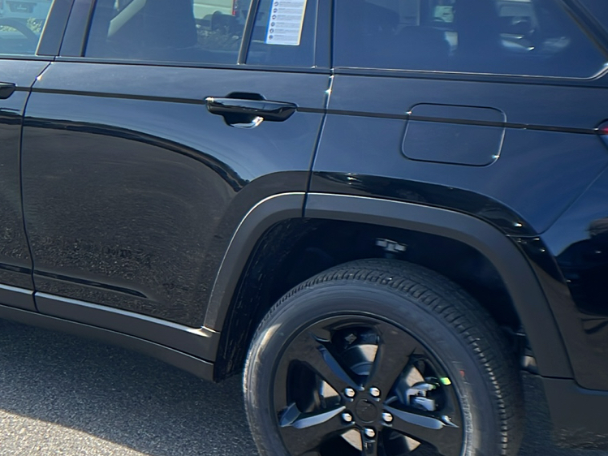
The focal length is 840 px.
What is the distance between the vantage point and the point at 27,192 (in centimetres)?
289

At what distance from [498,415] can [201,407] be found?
1390 millimetres

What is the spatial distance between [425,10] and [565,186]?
0.66 metres

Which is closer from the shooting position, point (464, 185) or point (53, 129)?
point (464, 185)

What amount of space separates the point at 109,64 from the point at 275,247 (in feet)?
2.83

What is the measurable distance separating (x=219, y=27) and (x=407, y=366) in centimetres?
122

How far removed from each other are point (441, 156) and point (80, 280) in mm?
1369

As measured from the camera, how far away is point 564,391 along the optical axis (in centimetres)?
225

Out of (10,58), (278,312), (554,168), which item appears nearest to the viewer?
(554,168)

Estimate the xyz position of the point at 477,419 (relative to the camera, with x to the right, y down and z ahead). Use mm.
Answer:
(461, 512, 2291)

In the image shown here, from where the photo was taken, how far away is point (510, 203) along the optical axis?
2.17m

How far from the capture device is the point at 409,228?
2310 millimetres

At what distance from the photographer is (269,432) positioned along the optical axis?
2.58 meters

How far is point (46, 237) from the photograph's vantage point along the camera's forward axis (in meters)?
2.91

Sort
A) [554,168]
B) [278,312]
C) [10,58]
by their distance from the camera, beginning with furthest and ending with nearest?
[10,58] → [278,312] → [554,168]

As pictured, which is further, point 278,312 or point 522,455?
point 522,455

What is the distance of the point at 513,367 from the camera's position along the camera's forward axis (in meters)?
2.34

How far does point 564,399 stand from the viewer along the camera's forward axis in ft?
7.43

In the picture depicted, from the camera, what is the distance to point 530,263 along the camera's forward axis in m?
2.18

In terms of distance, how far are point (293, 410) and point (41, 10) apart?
169 cm

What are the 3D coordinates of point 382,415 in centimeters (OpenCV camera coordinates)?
(22, 54, 244)

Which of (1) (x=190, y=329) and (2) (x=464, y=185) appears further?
(1) (x=190, y=329)

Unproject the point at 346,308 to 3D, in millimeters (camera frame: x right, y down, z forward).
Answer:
(117, 228, 2403)
